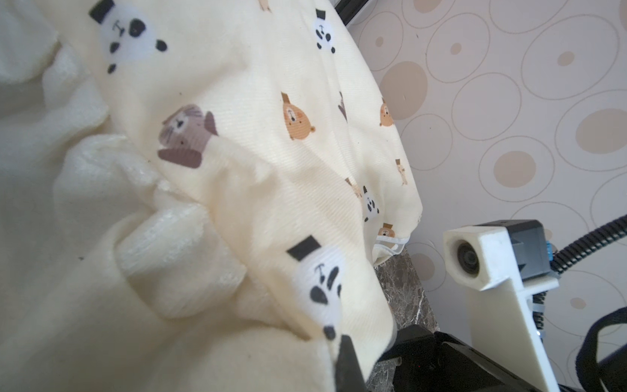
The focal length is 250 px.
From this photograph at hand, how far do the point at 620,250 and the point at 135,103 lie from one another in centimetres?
59.0

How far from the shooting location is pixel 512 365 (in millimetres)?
133

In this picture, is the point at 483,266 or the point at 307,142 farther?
the point at 307,142

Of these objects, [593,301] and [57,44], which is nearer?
[57,44]

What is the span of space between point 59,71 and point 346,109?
252 mm

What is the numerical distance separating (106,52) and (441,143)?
1.637 feet

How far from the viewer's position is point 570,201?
0.37 m

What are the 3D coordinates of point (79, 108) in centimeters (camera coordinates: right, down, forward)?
(-10.3, -3.6, 12.0)

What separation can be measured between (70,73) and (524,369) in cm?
26.8

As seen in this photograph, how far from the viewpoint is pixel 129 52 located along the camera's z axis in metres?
0.13

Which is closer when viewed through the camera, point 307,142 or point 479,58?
point 307,142

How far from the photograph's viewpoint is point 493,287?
136 mm

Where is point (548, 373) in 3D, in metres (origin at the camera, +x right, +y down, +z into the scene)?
(0.121, 0.086, 0.119)

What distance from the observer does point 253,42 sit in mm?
158

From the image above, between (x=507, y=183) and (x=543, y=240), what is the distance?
360 mm

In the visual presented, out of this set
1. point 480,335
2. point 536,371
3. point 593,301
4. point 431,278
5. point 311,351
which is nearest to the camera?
point 311,351

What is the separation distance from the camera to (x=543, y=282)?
130 millimetres

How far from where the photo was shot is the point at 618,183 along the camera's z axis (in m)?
0.34

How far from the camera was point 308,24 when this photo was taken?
0.24 m

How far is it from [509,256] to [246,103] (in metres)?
0.16

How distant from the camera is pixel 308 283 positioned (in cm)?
8.8

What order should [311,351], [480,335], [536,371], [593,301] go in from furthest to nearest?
1. [593,301]
2. [480,335]
3. [536,371]
4. [311,351]

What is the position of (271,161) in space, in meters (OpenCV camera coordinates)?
(-0.020, -0.016, 0.126)
